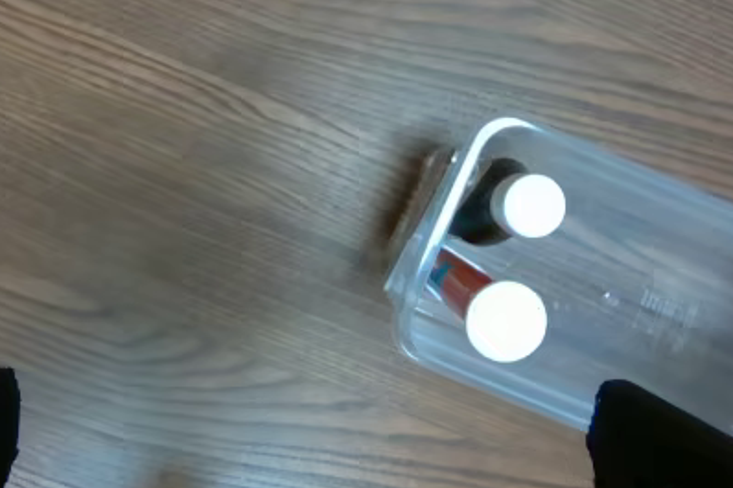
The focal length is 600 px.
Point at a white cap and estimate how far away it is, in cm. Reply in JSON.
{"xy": [507, 308], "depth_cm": 25.3}
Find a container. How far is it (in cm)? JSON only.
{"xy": [708, 306], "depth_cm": 40.8}
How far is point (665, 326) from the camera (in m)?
0.41
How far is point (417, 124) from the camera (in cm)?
39.0
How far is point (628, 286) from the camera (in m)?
0.40
